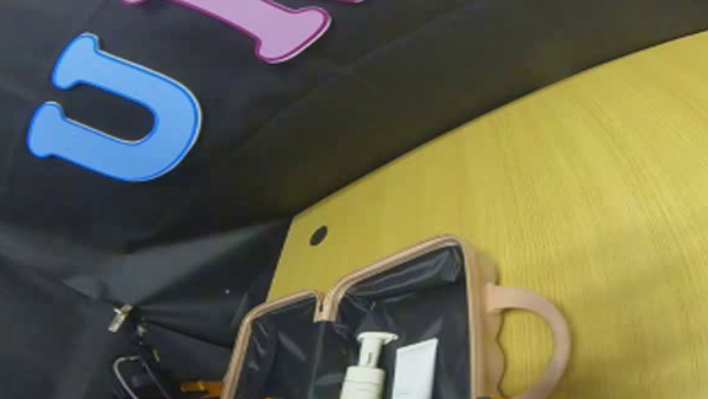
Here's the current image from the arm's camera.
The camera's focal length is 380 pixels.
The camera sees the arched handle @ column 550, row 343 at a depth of 30.3 cm.
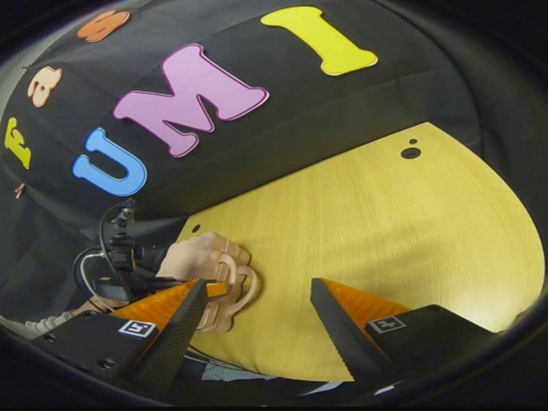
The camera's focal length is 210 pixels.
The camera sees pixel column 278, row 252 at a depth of 52.4 cm.
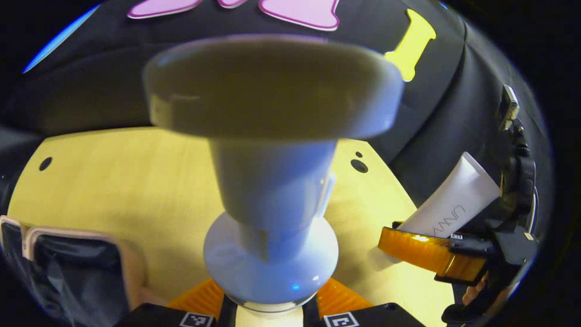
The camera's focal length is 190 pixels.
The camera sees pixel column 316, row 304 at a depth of 7.7 cm.
